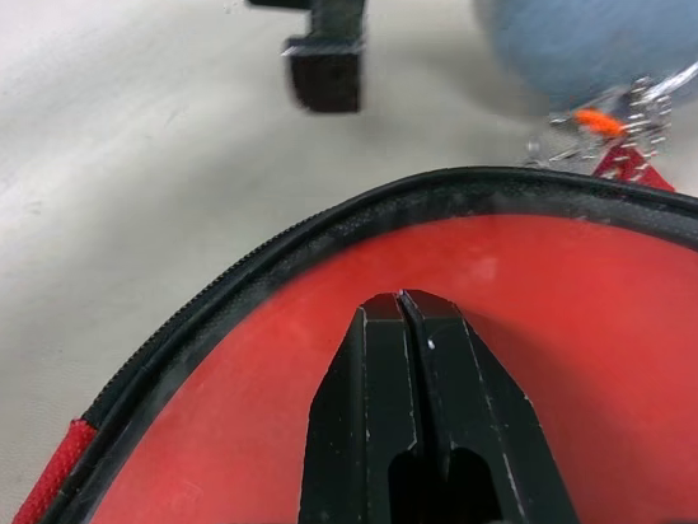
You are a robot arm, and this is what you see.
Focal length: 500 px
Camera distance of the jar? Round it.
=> not in the image
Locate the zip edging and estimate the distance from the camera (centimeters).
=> [246, 260], 12 centimeters
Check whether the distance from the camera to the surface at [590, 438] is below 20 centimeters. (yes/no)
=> yes
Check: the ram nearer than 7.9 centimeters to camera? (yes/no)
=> not in this picture
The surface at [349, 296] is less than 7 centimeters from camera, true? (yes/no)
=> no
